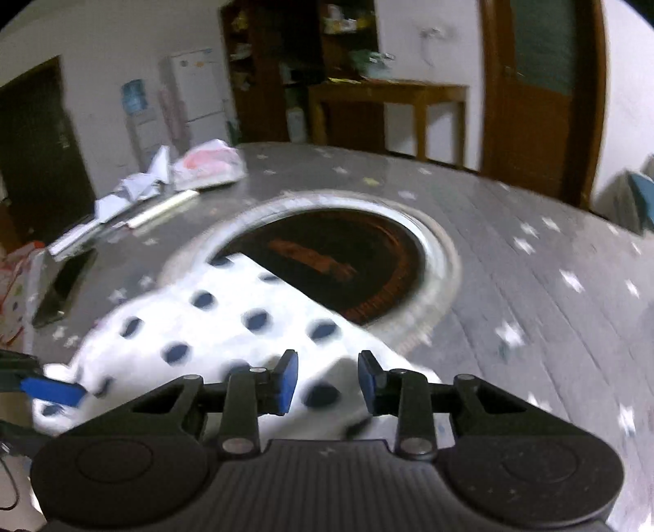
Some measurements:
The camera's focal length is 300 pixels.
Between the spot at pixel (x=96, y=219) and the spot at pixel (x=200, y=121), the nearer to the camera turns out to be the spot at pixel (x=96, y=219).
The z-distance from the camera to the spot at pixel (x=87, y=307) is 27.7 cm.
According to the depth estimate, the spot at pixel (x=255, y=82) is 298.0 cm from the camera.
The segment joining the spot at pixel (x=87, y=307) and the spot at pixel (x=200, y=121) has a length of 331.7 cm.
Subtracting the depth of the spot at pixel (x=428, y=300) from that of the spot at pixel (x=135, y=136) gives 241.5 cm.
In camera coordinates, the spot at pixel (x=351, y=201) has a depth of 40.0 cm.
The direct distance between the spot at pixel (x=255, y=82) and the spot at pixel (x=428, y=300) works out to 378.2 cm.
